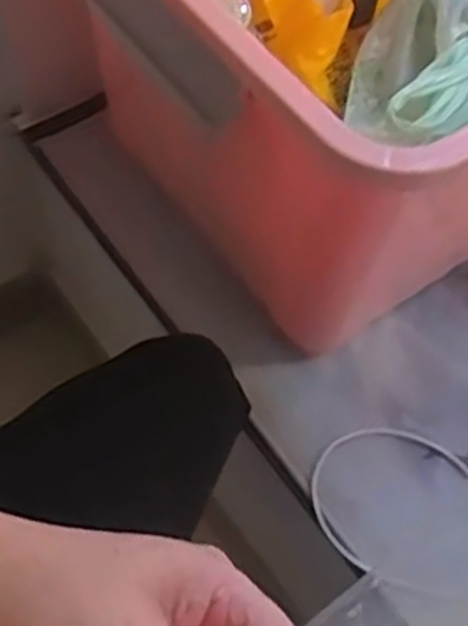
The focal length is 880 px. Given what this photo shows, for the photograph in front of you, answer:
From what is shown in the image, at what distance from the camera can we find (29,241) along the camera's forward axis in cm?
95.0

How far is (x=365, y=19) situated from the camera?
2.222 ft

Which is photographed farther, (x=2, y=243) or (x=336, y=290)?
(x=2, y=243)

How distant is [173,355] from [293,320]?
118 millimetres

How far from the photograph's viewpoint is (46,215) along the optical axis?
93.1cm

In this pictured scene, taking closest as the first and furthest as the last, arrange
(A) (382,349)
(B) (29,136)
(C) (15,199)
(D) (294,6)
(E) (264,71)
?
(E) (264,71), (D) (294,6), (A) (382,349), (B) (29,136), (C) (15,199)

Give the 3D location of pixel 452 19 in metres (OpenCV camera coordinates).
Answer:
(0.155, -0.207, 0.633)

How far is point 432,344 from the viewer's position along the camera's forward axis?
2.408 ft

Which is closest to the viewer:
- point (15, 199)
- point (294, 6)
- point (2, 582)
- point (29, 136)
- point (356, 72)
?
point (2, 582)

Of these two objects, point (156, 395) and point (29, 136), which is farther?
point (29, 136)

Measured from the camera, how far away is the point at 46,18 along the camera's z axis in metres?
0.751

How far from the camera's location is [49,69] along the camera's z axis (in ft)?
2.612

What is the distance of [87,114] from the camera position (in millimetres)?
826

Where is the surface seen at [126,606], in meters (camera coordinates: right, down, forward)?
(-0.032, 0.088, 0.263)

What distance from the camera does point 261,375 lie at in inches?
27.53

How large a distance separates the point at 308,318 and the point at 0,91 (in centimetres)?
36.0

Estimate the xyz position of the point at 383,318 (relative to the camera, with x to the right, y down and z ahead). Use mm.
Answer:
(124, 4, 737)

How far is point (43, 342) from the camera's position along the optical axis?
1.105 metres

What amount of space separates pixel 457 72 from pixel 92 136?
0.317 m

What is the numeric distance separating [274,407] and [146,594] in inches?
16.76

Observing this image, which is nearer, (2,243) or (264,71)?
(264,71)

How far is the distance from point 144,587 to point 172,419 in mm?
341

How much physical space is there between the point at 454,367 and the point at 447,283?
0.261 ft
